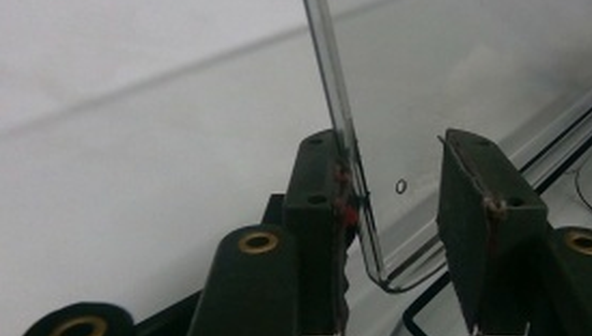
Q: Is the surface at (x=50, y=231) further away from the camera than the surface at (x=46, y=136)? Return a boolean.
A: False
Q: Range to the surface at (x=78, y=74)?
A: From where the picture was taken, the surface at (x=78, y=74) is about 19.6 cm away.
Q: Could you estimate how far the surface at (x=104, y=210) is from the camera?
A: The range from the camera to the surface at (x=104, y=210) is 15.8 cm.
Q: Range to the surface at (x=82, y=149)?
A: The z-distance from the camera to the surface at (x=82, y=149) is 17.2 cm.
Q: distance from the surface at (x=33, y=115) to the surface at (x=104, y=210)?
A: Between the surface at (x=33, y=115) and the surface at (x=104, y=210), the distance is 5.2 cm.
